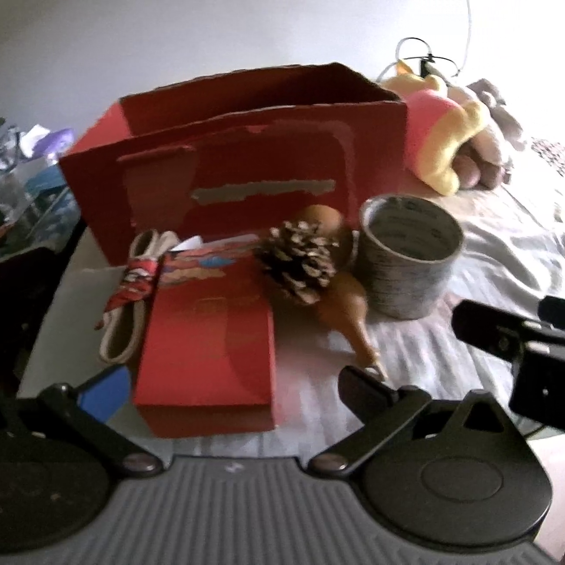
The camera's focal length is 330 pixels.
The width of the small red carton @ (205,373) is 7.9 cm.
